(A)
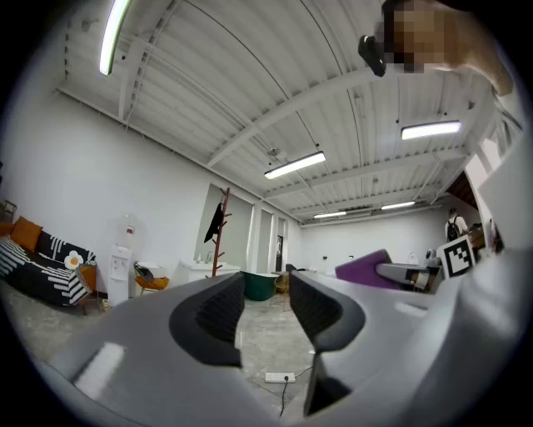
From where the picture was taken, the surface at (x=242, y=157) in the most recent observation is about two hundred thirty-four centimetres away.
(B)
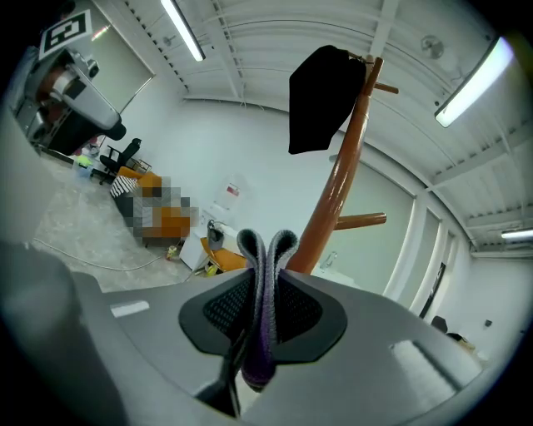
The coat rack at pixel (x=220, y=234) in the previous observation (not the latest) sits one hundred nine centimetres from the camera.
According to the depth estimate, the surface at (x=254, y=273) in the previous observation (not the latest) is three hundred eighteen centimetres from the camera.
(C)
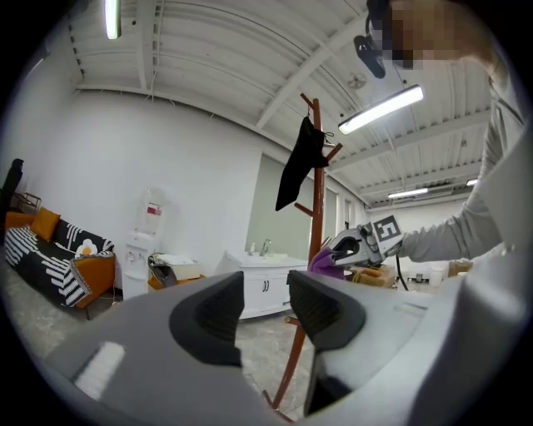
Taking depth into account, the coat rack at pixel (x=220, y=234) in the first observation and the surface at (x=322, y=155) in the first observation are one hundred seventy-five centimetres apart.
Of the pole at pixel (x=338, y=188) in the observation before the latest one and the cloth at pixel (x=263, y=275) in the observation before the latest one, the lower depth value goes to the cloth.
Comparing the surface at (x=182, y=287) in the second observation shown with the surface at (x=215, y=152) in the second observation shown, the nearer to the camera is the surface at (x=182, y=287) in the second observation shown.
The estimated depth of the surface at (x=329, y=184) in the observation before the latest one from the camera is fifteen centimetres.
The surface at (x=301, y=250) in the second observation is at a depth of fourteen centimetres.
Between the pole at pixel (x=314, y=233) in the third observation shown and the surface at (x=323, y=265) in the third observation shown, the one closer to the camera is the surface at (x=323, y=265) in the third observation shown.
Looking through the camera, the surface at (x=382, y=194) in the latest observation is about three hundred twenty-one centimetres away.
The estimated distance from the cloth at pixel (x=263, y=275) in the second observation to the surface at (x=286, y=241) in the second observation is four centimetres.
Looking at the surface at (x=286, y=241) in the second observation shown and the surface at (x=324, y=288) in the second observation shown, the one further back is the surface at (x=286, y=241) in the second observation shown.
